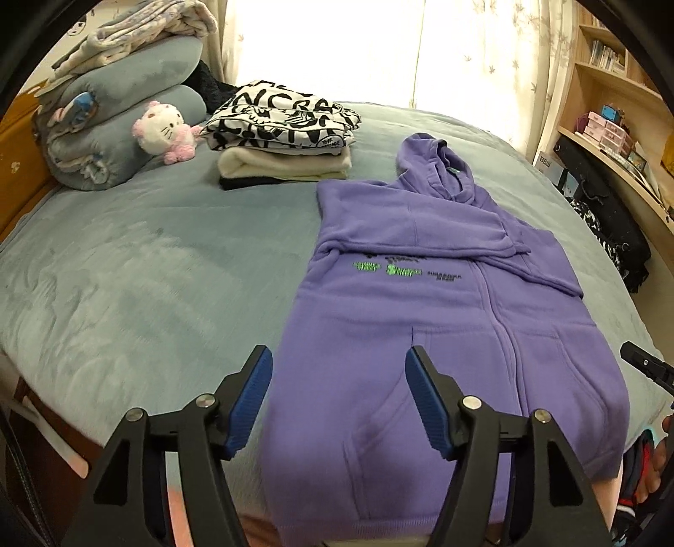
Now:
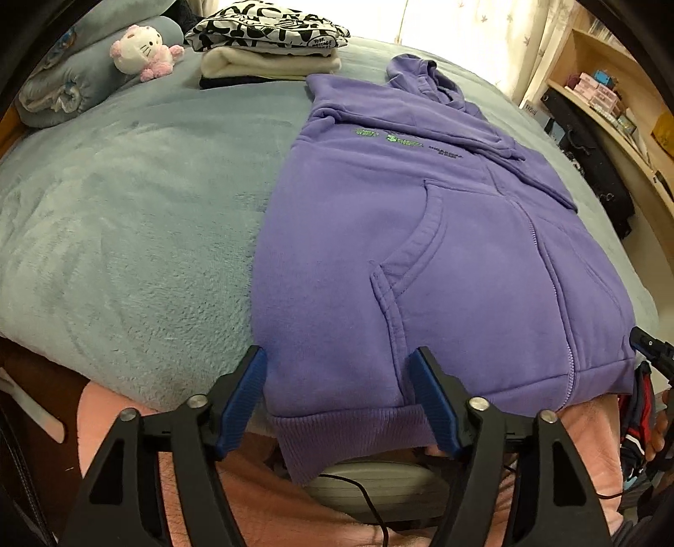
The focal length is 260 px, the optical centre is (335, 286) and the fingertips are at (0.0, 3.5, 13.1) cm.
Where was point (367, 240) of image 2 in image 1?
[346, 413]
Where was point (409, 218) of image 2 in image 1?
[386, 385]
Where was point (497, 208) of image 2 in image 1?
[480, 347]
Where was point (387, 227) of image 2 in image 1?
[364, 399]
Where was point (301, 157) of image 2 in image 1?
[303, 316]
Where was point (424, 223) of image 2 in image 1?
[398, 389]
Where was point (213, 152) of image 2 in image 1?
[229, 288]
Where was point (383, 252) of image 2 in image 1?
[356, 423]
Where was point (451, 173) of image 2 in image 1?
[445, 304]
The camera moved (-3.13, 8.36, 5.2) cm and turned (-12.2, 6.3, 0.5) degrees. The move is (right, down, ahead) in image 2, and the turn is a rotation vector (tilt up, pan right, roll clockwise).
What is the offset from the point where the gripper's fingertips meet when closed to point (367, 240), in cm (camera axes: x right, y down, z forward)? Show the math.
In image 1: (346, 413)
Lens distortion: too large to triangulate
Estimated depth ≈ 14.9 cm
Right of the camera = (x − centre x) × depth ÷ focal length = (367 − 335) × 14.9 ÷ 260 = 1.8 cm
Down from the camera = (y − centre y) × depth ÷ focal length = (240 − 286) × 14.9 ÷ 260 = -2.6 cm
From the fingertips = (right, down, depth) − fingertips = (1.8, -2.6, 14.9) − (0.0, 3.5, 13.1) = (1.8, -6.1, 1.8) cm
Between the fingers? no
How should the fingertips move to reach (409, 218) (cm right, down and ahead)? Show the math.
In image 1: (386, 385)
Lens distortion: too large to triangulate
Estimated depth ≈ 16.9 cm
Right of the camera ≈ 5.1 cm
Down from the camera ≈ -4.7 cm
From the fingertips = (right, down, depth) − fingertips = (5.1, -4.7, 16.9) − (0.0, 3.5, 13.1) = (5.1, -8.2, 3.8) cm
Between the fingers? no
